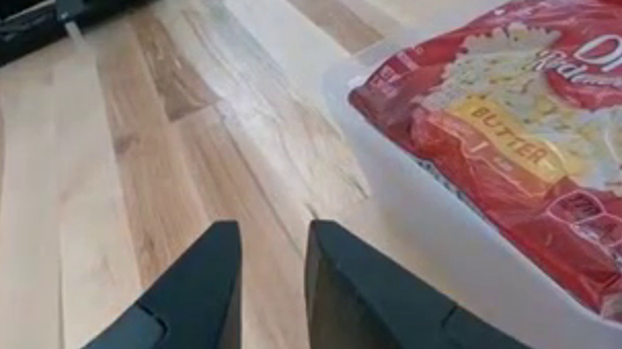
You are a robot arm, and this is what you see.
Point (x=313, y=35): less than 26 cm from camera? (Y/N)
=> N.
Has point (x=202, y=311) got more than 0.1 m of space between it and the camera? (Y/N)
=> N.
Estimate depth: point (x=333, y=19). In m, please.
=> 0.512 m.
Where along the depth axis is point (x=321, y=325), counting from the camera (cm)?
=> 9.4 cm.
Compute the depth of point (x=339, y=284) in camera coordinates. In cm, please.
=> 8.4 cm.
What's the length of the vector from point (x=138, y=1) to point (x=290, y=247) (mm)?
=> 490 mm.
